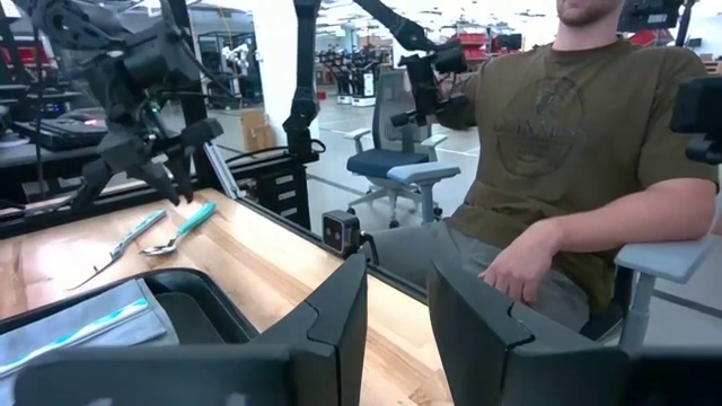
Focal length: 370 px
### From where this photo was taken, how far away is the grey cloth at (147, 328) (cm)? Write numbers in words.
Thirty-two centimetres.

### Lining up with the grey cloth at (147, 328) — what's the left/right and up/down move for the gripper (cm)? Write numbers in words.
Left: twenty centimetres; down: fifteen centimetres.

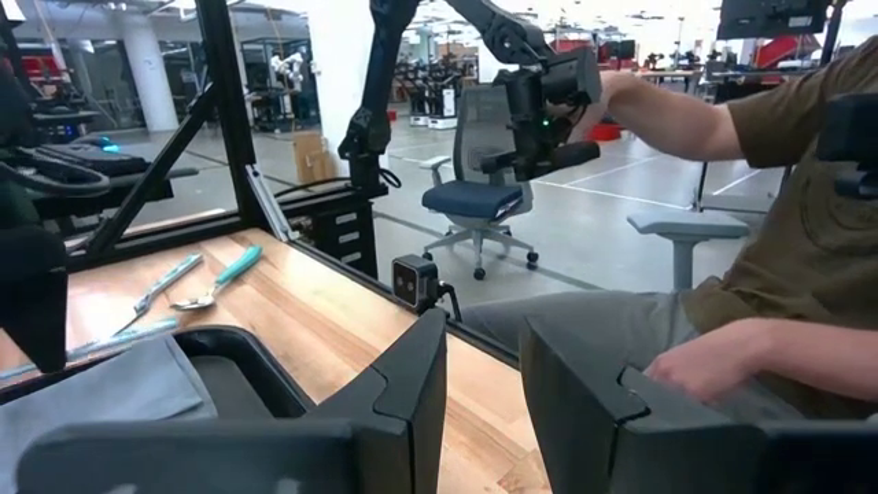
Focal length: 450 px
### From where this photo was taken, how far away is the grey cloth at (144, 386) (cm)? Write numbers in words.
Thirty-three centimetres.

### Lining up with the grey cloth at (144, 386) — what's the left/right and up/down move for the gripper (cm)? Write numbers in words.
Left: twenty-four centimetres; down: sixteen centimetres.

